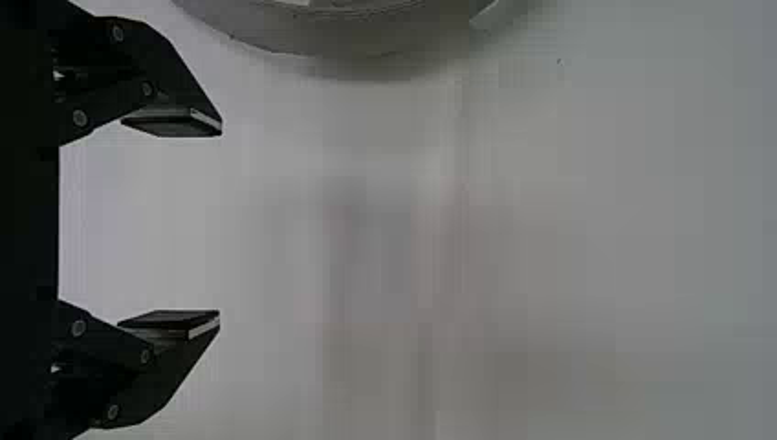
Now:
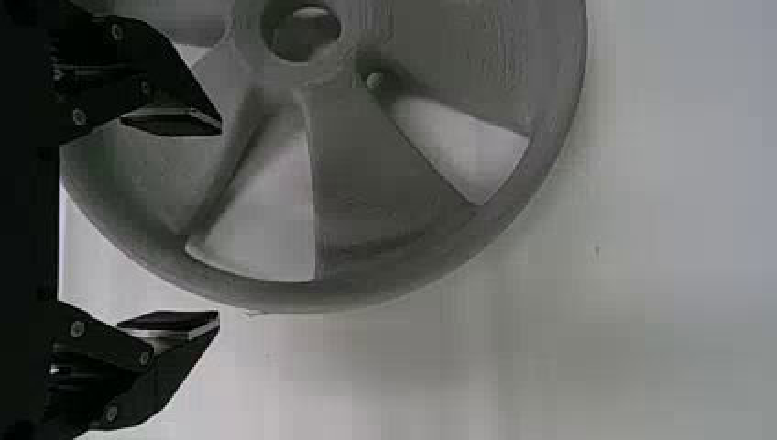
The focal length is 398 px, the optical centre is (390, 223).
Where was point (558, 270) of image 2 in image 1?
[523, 72]
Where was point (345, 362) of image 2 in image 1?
[321, 122]
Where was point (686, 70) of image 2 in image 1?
out of view
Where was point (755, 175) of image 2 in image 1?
[705, 19]
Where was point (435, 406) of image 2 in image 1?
[397, 171]
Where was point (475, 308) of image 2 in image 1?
[446, 93]
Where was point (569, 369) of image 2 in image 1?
[519, 157]
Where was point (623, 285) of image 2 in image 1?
[578, 93]
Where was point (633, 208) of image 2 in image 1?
[597, 30]
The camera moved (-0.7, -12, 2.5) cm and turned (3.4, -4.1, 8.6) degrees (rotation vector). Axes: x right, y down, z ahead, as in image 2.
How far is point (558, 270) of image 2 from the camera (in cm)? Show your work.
In image 1: (523, 72)
Lens distortion: small
Corrected for the turn = (523, 72) rotated by (-3.4, 4.1, -8.6) degrees = (529, 75)
Disparity in y = 75 - 270 = -195 px
Pixels from centre = 75 - 223 = -148 px
Depth = (focal length · move down - pixels from centre · move ahead) / disparity = (398 · (-12) - (-148) · 2.5) / (-195) = (-4776 - (-370)) / (-195) = -4406 / (-195) = 22.6 cm
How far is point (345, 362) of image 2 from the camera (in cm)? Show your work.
In image 1: (321, 122)
Lens distortion: small
Corrected for the turn = (321, 122) rotated by (-3.4, 4.1, -8.6) degrees = (338, 157)
Disparity in y = 157 - 362 = -205 px
Pixels from centre = 157 - 223 = -66 px
Depth = (focal length · move down - pixels from centre · move ahead) / disparity = (398 · (-12) - (-66) · 2.5) / (-205) = (-4776 - (-165)) / (-205) = -4611 / (-205) = 22.5 cm
